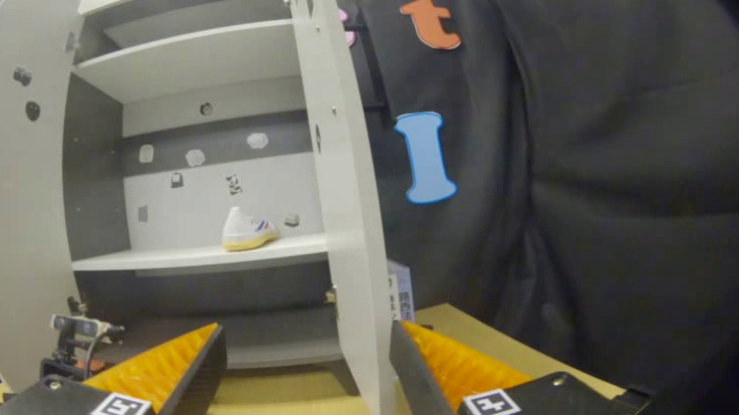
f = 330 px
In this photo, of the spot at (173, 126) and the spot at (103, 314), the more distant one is the spot at (173, 126).
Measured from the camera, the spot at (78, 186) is 43.7 cm away.
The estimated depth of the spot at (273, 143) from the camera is 75.5 cm.
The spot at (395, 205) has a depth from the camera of 95.2 cm.
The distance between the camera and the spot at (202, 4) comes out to 51.9 cm.
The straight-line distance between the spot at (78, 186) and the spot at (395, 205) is 83.1 cm.
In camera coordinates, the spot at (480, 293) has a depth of 102.9 cm.
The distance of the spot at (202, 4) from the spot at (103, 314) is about 81.1 cm.
